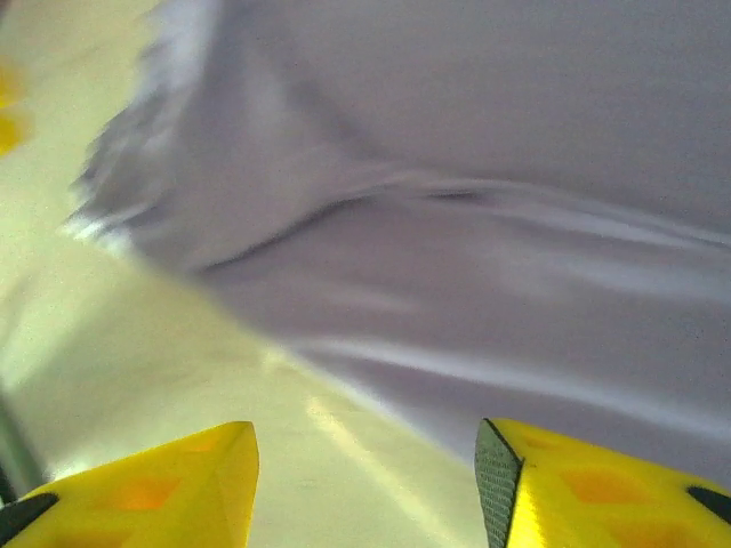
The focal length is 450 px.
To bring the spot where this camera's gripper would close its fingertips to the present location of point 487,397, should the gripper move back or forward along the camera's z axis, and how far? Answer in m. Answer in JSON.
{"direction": "forward", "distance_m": 0.090}

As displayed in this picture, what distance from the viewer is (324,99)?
9.38 inches

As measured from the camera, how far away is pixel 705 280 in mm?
154

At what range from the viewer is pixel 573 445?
7.7cm

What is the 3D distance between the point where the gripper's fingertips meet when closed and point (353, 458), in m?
0.126

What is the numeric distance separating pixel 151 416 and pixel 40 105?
292 millimetres

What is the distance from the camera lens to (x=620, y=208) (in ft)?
0.552

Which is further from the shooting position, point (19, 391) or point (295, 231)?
point (19, 391)

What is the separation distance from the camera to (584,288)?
0.171 meters

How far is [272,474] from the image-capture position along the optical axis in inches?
8.99

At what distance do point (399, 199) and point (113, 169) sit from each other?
227 mm

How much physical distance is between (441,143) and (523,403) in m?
0.118

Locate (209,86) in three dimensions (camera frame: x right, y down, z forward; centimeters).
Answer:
(-9.5, -12.0, 28.2)

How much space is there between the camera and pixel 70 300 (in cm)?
32.8

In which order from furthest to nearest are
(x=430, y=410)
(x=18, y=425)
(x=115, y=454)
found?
(x=18, y=425)
(x=115, y=454)
(x=430, y=410)

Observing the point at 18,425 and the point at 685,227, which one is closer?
the point at 685,227

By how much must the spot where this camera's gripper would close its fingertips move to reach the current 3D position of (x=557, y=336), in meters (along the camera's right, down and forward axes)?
(0.075, -0.012, 0.081)

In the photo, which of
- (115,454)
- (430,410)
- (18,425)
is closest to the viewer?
(430,410)

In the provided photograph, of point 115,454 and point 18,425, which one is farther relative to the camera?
point 18,425

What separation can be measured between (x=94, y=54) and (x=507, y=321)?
37.0 centimetres

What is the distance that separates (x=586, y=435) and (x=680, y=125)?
0.119m

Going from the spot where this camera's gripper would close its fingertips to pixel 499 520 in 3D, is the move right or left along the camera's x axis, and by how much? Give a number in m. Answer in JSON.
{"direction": "right", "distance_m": 0.024}

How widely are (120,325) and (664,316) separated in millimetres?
303

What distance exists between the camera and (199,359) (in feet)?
0.855

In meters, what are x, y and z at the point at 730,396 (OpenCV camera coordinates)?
(0.123, 0.040, 0.147)

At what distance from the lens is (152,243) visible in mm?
290

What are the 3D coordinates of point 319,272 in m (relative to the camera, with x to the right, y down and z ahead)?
(-0.021, -0.002, 0.228)
